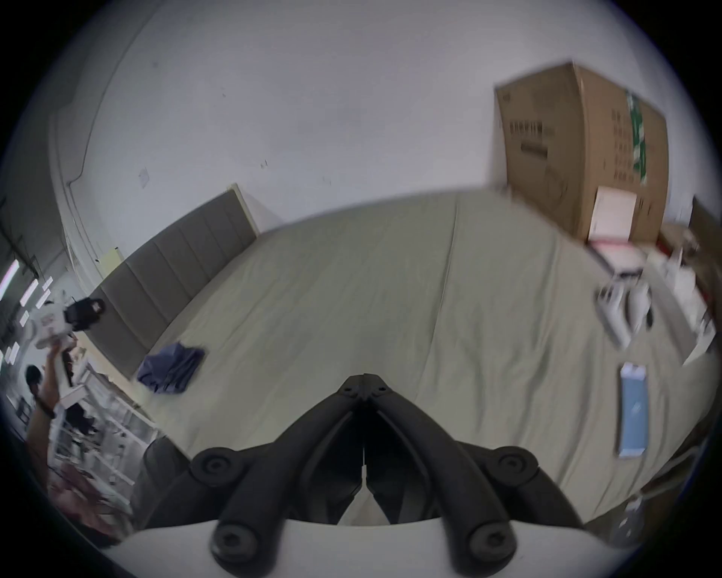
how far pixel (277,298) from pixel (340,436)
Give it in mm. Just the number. 534
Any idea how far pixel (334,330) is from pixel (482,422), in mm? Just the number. 296
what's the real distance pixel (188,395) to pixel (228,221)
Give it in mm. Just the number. 1001
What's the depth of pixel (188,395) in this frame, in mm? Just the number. 350
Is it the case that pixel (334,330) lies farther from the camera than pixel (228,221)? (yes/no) no
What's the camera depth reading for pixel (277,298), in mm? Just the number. 553
